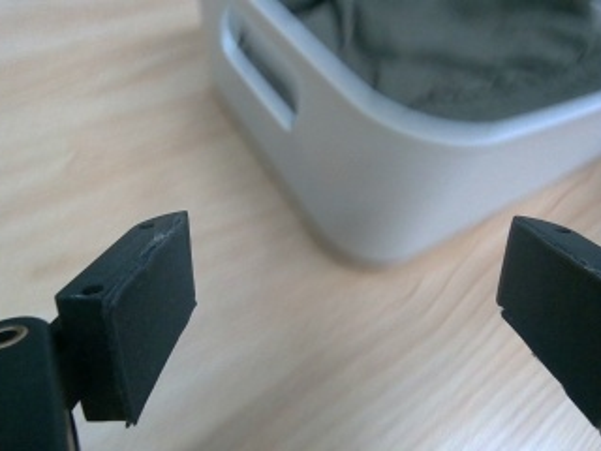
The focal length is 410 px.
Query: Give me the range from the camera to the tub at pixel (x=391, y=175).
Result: I'd estimate 14.5 centimeters.
